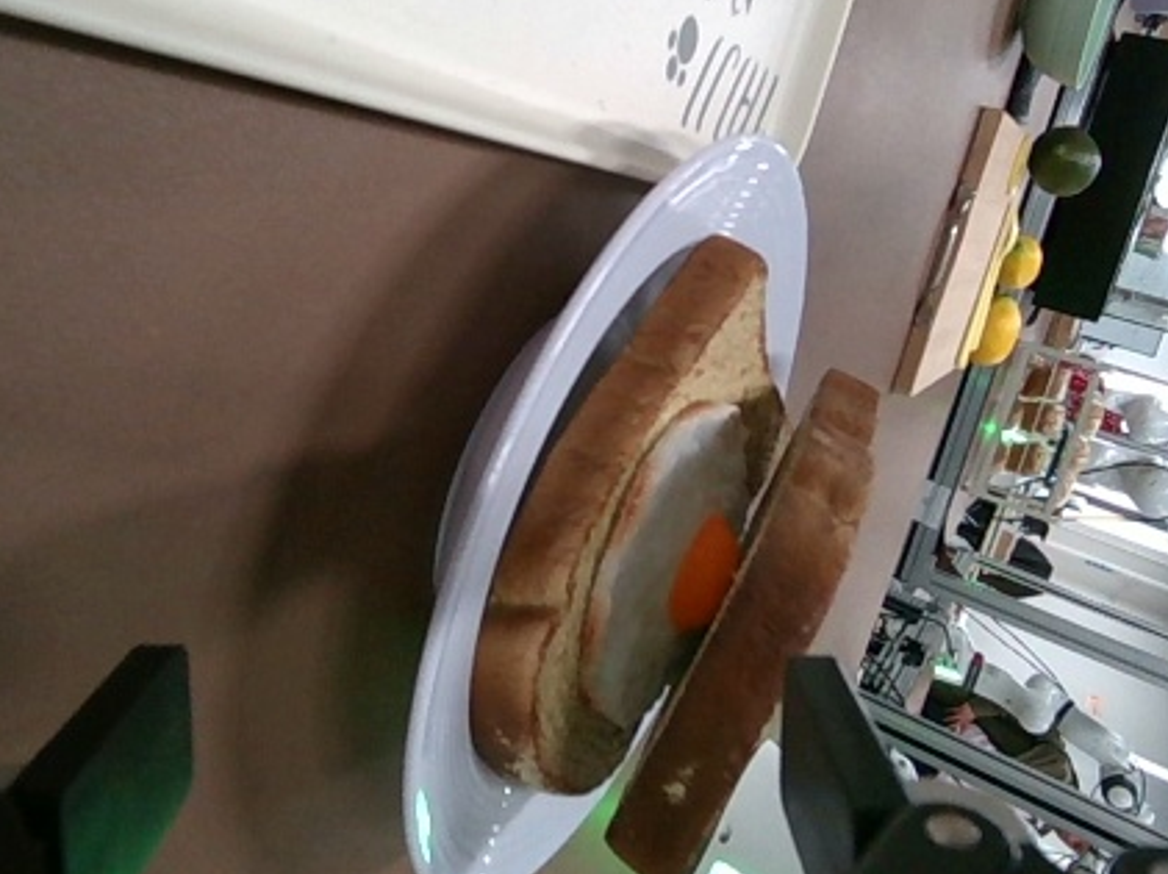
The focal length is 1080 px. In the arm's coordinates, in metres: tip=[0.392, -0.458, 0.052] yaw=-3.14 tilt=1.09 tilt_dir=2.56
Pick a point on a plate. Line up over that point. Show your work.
Plate: pixel (481, 830)
Spot straight below the gripper: (204, 559)
Offset right in the image ≈ 0.035 m
Offset up in the image ≈ -0.114 m
Image right, in the arm's axes = (cos(yaw), sin(yaw)) = (cos(-3.14), sin(-3.14)) = (-1.000, -0.002)
Image up, in the arm's axes = (-sin(yaw), cos(yaw)) = (0.002, -1.000)
Move = offset right · image right + offset up · image up = 0.035 · (-1.000, -0.002) + (-0.114) · (0.002, -1.000) = (-0.035, 0.114) m
Target = tip + move = (0.392, -0.458) + (-0.035, 0.114) = (0.357, -0.344) m
Length of the move = √((-0.035)² + 0.114²) = 0.119 m
Lined up before moving (within 0.02 m)? 0.119 ≥ 0.02, so no
